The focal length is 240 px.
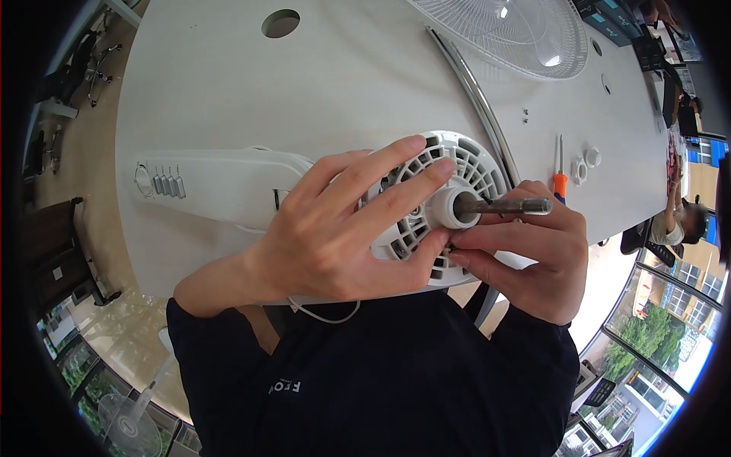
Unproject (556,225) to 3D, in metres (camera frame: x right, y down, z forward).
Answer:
(0.118, 0.009, 0.121)

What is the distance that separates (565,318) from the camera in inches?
5.11

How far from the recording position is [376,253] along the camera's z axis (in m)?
0.154

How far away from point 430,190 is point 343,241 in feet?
0.203

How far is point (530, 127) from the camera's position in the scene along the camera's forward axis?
0.322 m

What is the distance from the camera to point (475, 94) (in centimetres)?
28.9

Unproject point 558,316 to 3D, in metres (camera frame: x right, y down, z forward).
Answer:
(0.141, 0.081, 0.128)

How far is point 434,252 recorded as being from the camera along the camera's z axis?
0.491ft

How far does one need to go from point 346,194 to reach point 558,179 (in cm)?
40.8

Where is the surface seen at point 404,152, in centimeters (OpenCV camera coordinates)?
(1.7, -3.8, 14.4)

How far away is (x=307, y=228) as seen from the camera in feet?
0.434

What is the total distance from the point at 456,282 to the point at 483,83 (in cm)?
30.5

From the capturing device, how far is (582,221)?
114 millimetres

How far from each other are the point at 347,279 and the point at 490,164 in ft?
0.473

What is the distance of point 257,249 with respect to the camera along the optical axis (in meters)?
0.167

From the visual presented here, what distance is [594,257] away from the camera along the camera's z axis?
1133 mm

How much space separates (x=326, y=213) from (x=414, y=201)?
0.172 feet
